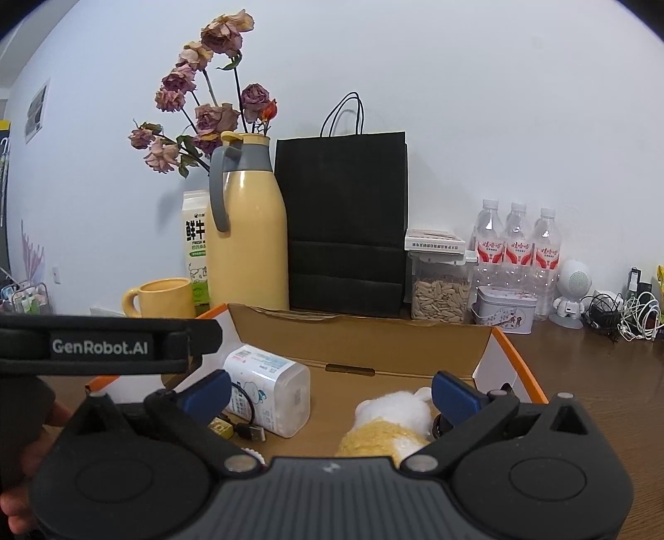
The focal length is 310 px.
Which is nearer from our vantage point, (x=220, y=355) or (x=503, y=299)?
(x=220, y=355)

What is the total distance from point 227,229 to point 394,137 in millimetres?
307

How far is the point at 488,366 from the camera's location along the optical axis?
0.964 ft

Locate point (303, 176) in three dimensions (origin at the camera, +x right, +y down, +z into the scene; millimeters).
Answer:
(-53, -228, 539)

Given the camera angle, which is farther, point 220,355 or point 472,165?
point 472,165

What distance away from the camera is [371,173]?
49.2 centimetres

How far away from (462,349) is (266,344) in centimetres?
23.5

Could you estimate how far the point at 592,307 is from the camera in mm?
476

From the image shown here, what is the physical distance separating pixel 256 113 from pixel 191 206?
220mm

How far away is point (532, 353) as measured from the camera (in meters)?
0.39

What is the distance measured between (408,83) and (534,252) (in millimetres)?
428

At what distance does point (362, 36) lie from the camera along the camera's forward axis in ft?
1.65

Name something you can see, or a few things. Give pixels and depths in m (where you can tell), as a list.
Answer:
- black cable (245,428)
- white label (270,391): 0.223 m

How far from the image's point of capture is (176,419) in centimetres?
7.0

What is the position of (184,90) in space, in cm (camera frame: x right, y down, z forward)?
(-27.4, -38.5, 42.4)

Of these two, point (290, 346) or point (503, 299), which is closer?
point (290, 346)

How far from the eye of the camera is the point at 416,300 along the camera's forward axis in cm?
51.9

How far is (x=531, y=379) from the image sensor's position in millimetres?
198
